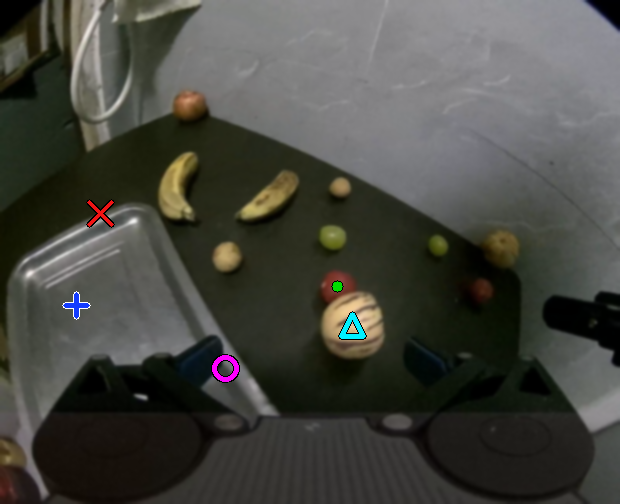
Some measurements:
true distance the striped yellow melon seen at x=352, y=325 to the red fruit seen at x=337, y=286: 5.1 centimetres
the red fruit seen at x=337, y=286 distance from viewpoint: 24.7 centimetres
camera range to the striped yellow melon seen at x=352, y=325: 20.4 centimetres
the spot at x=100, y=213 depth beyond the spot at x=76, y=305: 7.6 centimetres
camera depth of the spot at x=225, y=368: 19.7 centimetres
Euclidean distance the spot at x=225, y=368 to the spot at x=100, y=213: 25.9 centimetres
